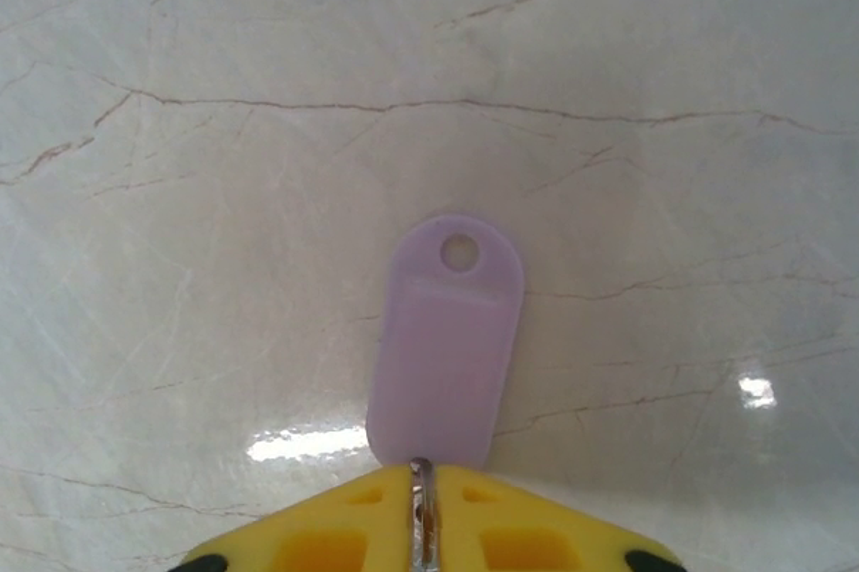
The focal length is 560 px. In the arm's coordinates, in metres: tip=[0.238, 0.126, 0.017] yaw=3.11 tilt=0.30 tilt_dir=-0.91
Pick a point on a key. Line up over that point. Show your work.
Key: at (446, 339)
Spot straight below the gripper: (430, 469)
Error right in the picture ≈ 0.003 m
Error up in the picture ≈ 0.025 m
Picture right, in the arm's axes = (cos(yaw), sin(yaw)) = (cos(3.11), sin(3.11)) = (-1.000, 0.032)
Picture up, in the arm's axes = (-sin(yaw), cos(yaw)) = (-0.032, -1.000)
Move = error right × picture right + error up × picture up = 0.003 × (-1.000, 0.032) + 0.025 × (-0.032, -1.000) = (-0.004, -0.025) m
Goal = tip + move = (0.238, 0.126) + (-0.004, -0.025) = (0.234, 0.101) m
Length of the move = √((-0.004)² + (-0.025)²) = 0.025 m
Lined up to begin with (within 0.02 m)? 0.025 ≥ 0.02, so no
